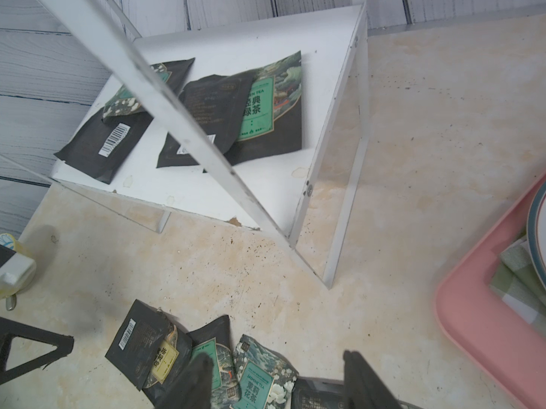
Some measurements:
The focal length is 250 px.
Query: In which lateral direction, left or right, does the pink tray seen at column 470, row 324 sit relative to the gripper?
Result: right
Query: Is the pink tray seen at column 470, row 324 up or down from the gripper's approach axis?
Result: down
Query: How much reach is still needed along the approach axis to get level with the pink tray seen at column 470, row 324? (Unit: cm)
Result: 10.3
